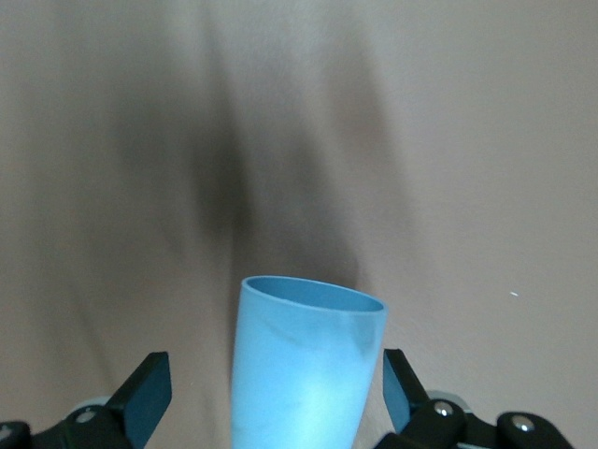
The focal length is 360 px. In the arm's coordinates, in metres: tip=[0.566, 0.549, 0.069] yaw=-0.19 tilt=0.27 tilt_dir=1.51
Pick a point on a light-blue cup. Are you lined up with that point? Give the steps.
Light-blue cup: pixel (308, 340)
Spot straight below the gripper: (277, 357)
Error right in the image ~ 0.015 m
Error up in the image ~ 0.009 m
Image right, in the arm's axes = (cos(yaw), sin(yaw)) = (cos(-0.19), sin(-0.19)) = (0.982, -0.189)
Image up, in the arm's axes = (-sin(yaw), cos(yaw)) = (0.189, 0.982)
Move = error right * image right + error up * image up = 0.015 * (0.982, -0.189) + 0.009 * (0.189, 0.982) = (0.016, 0.006) m
Goal = tip + move = (0.566, 0.549) + (0.016, 0.006) = (0.582, 0.555) m
Distance to move = sqrt(0.016**2 + 0.006**2) = 0.017 m
Lined up (within 0.02 m)? 0.017 < 0.02, so yes
